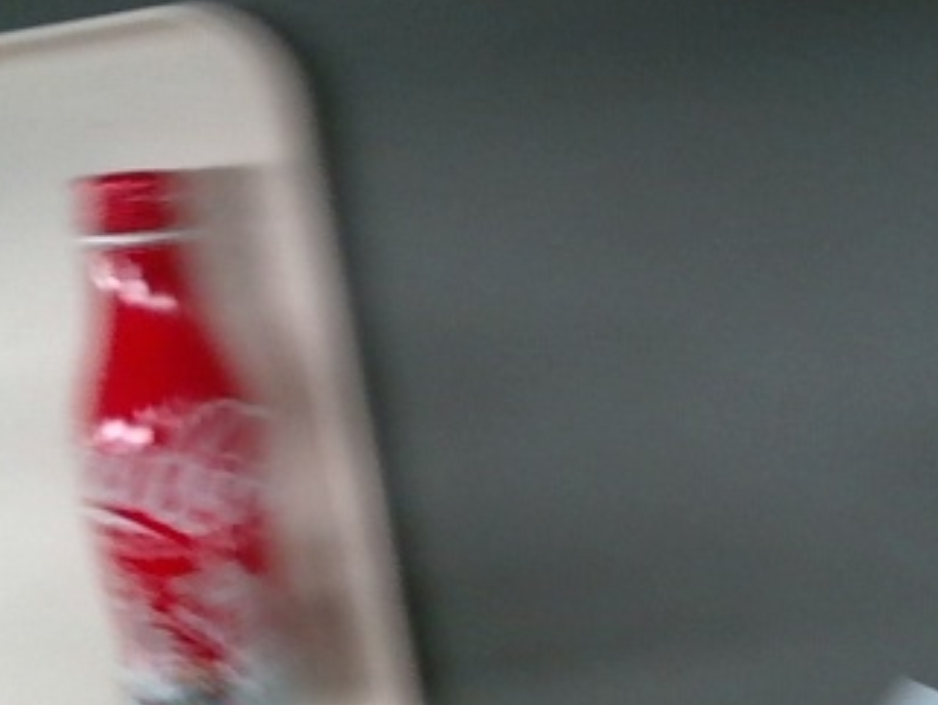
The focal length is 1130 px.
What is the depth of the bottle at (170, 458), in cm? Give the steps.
Real size ≈ 5.4 cm
Edges: (83, 466), (268, 451)
Apparent size = √((268 - 83)² + (466 - 451)²) = 186 px
Distance = focal length × real size / apparent size = 1130 × 5.4 / 186 = 32.8 cm
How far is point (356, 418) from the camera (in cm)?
36.8
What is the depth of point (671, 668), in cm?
37.6
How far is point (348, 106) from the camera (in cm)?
34.8
